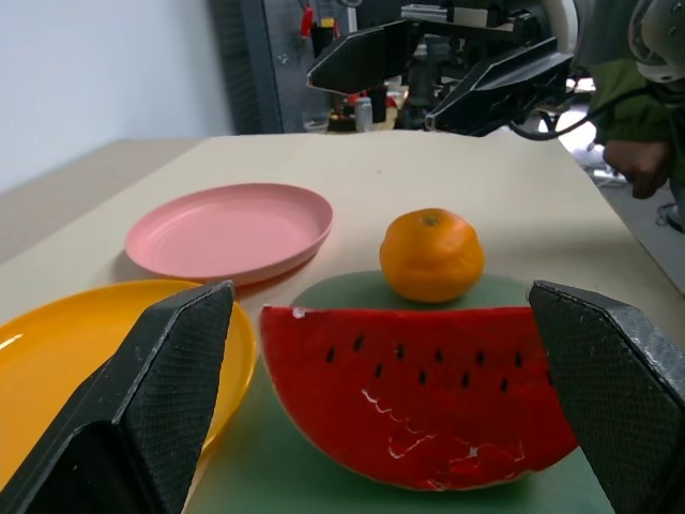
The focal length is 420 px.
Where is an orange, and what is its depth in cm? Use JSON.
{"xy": [431, 252], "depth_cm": 27.9}
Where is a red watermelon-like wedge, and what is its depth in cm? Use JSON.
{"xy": [422, 401], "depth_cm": 17.1}
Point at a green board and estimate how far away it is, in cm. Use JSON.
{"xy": [260, 457], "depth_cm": 20.9}
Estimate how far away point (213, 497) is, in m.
0.196
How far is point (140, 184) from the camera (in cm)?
61.5
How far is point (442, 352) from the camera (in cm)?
17.0
